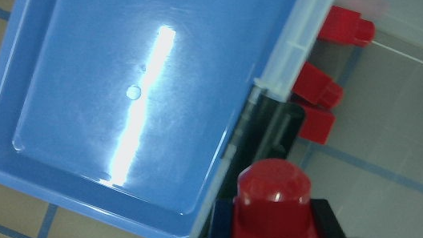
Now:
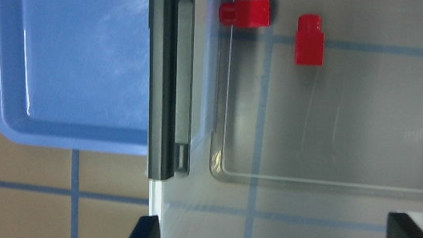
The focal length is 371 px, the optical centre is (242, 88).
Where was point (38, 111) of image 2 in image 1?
[25, 146]
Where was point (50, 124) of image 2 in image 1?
[35, 165]
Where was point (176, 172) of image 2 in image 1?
out of view
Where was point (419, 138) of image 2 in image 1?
out of view
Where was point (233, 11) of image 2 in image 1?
hidden
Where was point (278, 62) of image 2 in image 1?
[315, 172]
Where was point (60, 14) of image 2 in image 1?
[88, 47]
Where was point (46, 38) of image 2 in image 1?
[61, 68]
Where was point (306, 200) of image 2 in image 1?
out of view
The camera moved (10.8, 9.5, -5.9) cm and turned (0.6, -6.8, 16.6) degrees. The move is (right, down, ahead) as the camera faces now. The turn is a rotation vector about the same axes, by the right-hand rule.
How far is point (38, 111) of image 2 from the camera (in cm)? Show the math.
Same point in image 1: (25, 146)
Lens distortion: small
Without the rotation = (25, 146) rotated by (-0.6, 6.8, -16.6) degrees = (104, 197)
Shift in y = 197 - 111 = 86 px
Pixels from centre = 197 - 88 = 109 px
Depth = (focal length * move down - pixels from centre * move ahead) / shift = (371 * 9.5 - 109 * (-5.9)) / 86 = (3524.5 - (-643.1)) / 86 = 4167.6 / 86 = 48.5 cm
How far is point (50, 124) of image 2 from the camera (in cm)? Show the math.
Same point in image 1: (35, 165)
Lens distortion: small
Without the rotation = (35, 165) rotated by (-0.6, 6.8, -16.6) degrees = (117, 212)
Shift in y = 212 - 124 = 88 px
Pixels from centre = 212 - 88 = 124 px
Depth = (focal length * move down - pixels from centre * move ahead) / shift = (371 * 9.5 - 124 * (-5.9)) / 88 = (3524.5 - (-731.6)) / 88 = 4256.1 / 88 = 48.4 cm
